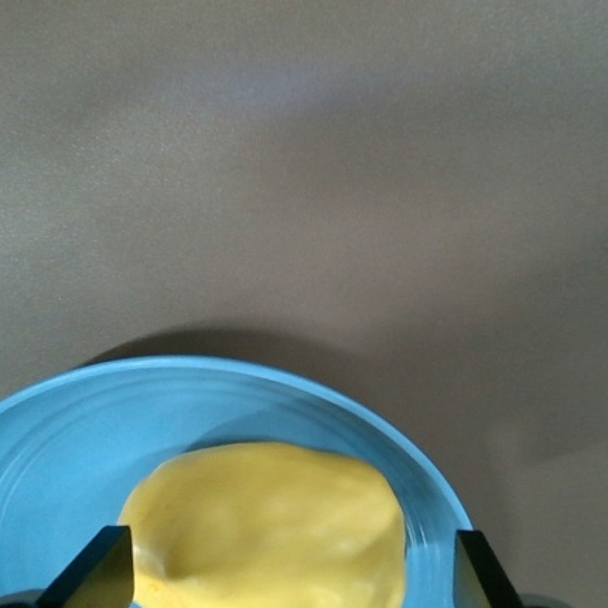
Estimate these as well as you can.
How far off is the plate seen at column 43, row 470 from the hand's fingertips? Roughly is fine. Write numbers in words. four inches
